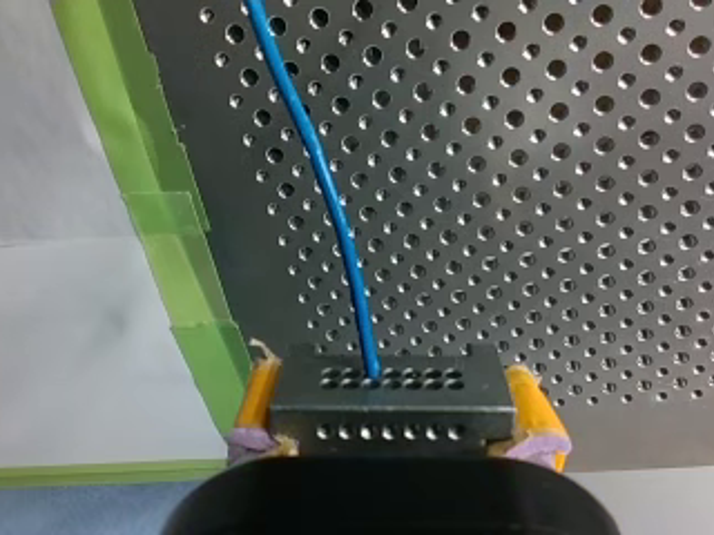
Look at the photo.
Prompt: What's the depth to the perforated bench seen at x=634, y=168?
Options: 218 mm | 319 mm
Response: 319 mm

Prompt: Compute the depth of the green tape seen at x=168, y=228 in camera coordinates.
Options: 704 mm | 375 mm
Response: 375 mm

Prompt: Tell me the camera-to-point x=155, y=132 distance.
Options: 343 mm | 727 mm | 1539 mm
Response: 343 mm

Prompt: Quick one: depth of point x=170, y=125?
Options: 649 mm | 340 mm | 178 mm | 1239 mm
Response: 340 mm

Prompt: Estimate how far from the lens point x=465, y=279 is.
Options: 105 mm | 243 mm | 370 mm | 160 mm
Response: 370 mm

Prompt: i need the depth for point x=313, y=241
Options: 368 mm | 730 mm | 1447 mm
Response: 368 mm

